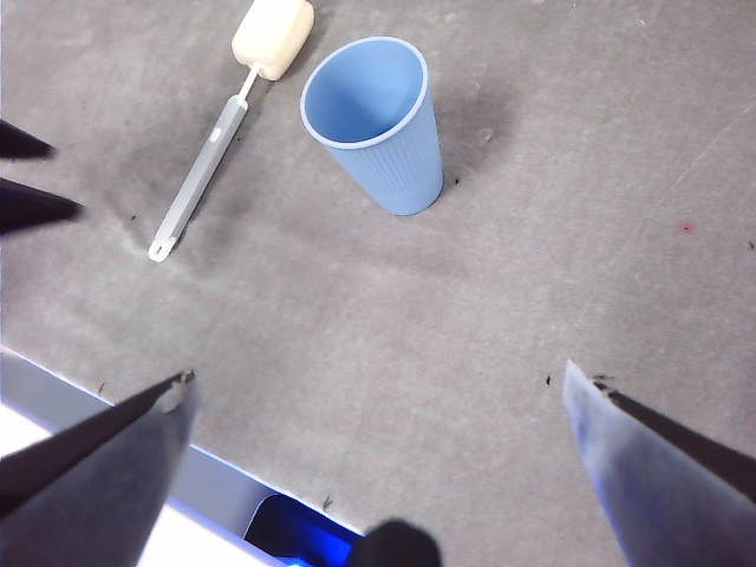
### Does the grey handle sit sideways between the blue ribbed cup and the image's right edge?
1) no
2) yes
1) no

### From the camera's view, which side of the grey handle should you push, left or right, to slide it toward the blue ribbed cup?
1) right
2) left
2) left

